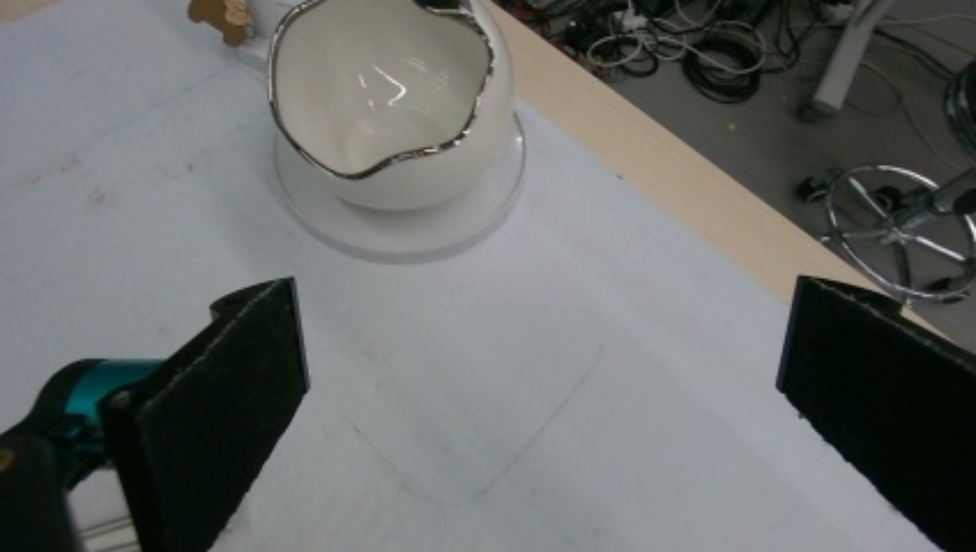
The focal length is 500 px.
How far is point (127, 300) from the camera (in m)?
0.283
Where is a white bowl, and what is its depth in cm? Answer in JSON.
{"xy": [392, 95], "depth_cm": 32.9}
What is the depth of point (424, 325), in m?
0.295
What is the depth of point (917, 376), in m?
0.068
